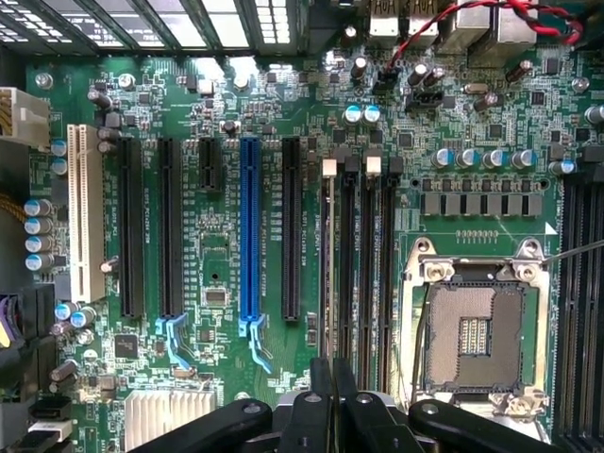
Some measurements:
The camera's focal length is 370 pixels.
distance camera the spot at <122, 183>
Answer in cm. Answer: 18.3cm, roughly.
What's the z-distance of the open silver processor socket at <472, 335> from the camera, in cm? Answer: Approximately 19.3cm.
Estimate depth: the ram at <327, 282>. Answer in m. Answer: Roughly 0.192m.
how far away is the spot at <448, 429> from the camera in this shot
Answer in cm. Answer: The depth is 8.7cm.
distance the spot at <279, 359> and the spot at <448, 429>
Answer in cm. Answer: Roughly 12.0cm.
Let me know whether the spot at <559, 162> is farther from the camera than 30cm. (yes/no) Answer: No.
